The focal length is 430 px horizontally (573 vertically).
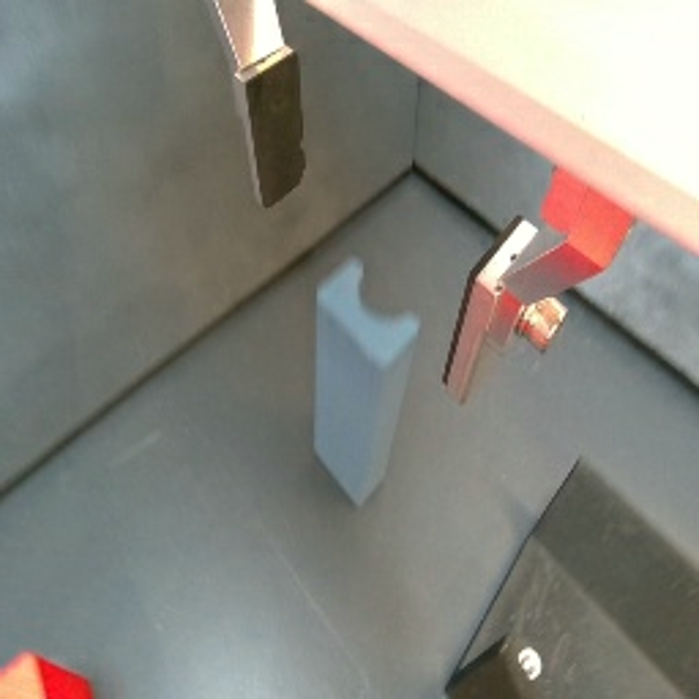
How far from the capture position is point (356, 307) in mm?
173

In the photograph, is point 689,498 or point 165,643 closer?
point 165,643

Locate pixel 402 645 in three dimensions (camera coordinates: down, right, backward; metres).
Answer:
(0.109, 0.030, -0.207)

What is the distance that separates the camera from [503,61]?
2.55 inches

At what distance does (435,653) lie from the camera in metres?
0.206

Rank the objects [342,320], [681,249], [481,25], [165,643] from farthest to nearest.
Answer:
[681,249] → [165,643] → [342,320] → [481,25]

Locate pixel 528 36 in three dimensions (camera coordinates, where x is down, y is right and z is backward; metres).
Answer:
(-0.035, 0.028, -0.062)

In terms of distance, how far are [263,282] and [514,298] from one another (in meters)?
0.226

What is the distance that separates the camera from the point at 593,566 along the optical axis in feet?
0.704

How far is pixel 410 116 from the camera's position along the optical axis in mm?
373

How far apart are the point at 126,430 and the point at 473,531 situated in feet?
0.676

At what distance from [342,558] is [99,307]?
175 millimetres

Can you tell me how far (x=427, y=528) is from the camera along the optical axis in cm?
23.5

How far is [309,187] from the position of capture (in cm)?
32.0

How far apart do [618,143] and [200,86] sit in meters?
0.272

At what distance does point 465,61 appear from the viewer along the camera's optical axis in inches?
2.71

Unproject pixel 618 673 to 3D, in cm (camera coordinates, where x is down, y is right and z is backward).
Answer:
(11.5, 13.2, -20.1)

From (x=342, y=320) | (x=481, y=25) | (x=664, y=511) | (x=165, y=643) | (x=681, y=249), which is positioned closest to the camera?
(x=481, y=25)

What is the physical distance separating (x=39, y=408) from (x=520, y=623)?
0.876 feet

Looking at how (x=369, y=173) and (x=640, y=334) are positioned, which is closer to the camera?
(x=640, y=334)

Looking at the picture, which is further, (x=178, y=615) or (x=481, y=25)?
(x=178, y=615)

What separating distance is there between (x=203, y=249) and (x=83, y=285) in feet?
0.234

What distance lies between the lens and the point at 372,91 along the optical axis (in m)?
0.348
